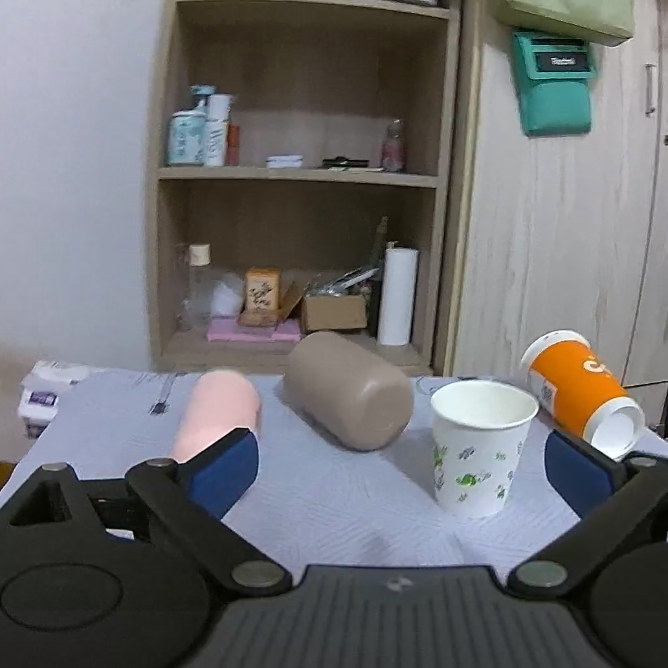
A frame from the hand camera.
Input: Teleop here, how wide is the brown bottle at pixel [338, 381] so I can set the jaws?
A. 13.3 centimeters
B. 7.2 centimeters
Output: B.
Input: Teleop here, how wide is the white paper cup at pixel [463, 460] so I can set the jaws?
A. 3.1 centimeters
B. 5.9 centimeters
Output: B.
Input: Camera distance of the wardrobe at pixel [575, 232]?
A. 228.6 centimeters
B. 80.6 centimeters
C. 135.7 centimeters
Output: B.
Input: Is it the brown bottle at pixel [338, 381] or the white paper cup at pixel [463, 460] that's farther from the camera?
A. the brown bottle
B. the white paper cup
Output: A.
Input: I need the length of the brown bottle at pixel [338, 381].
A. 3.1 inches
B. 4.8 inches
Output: B.
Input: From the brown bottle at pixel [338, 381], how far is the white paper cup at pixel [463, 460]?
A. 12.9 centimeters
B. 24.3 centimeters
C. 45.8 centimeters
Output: A.
